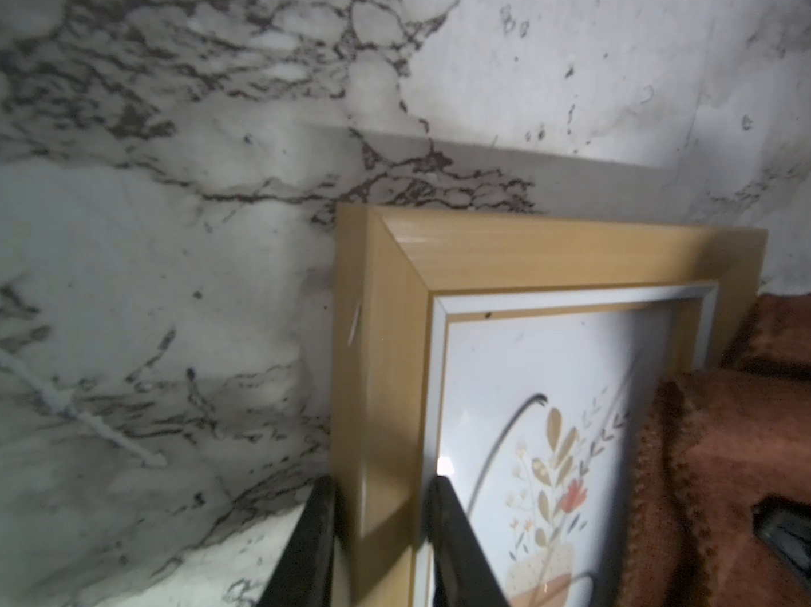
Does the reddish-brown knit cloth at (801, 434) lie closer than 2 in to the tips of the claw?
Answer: no
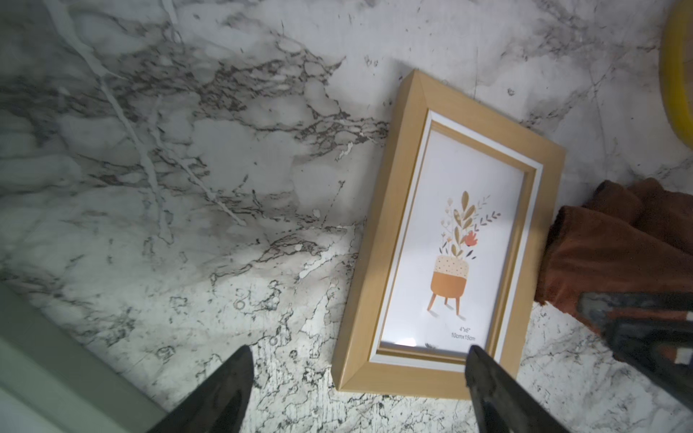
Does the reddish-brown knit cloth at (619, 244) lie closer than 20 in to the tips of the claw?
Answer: yes
